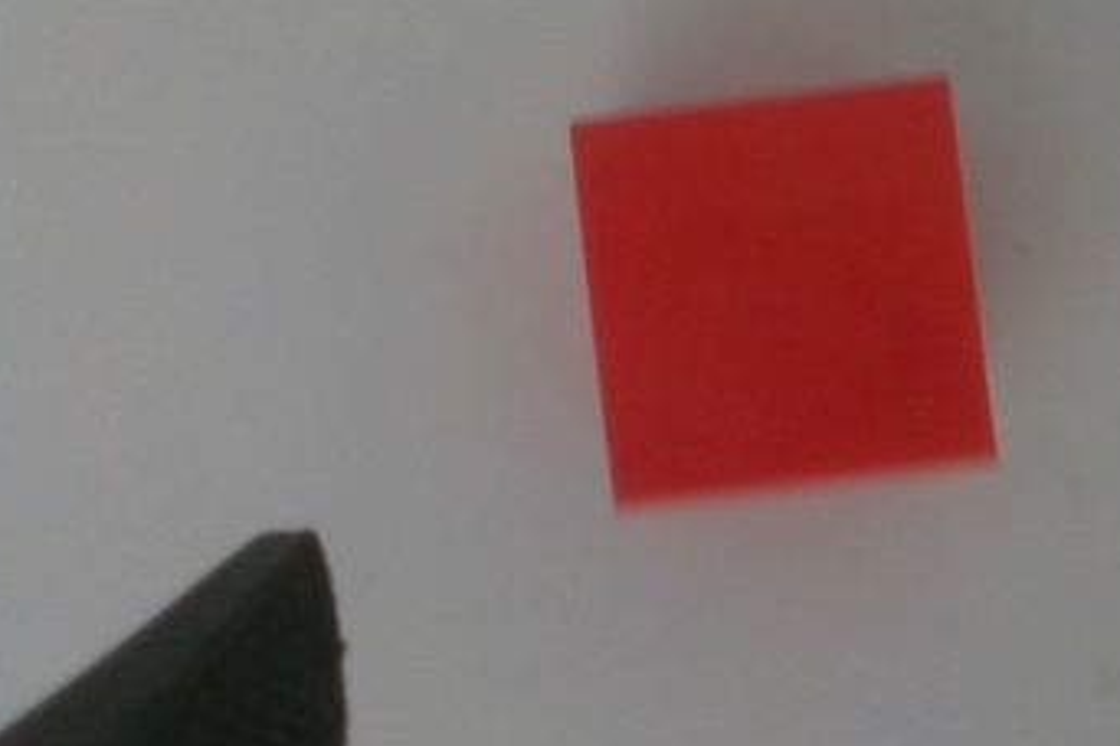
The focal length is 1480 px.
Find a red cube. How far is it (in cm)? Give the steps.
Pixel: (774, 224)
Edges: (759, 99), (805, 479)
Apparent span = √((805 − 759)² + (479 − 99)²) = 383 px
Actual span ≈ 5.0 cm
Distance from the camera = focal length × actual span / apparent span = 1480 × 5.0 / 383 = 19.3 cm
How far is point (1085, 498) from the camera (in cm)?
24.2
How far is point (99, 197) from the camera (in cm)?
24.4
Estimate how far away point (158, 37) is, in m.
0.245
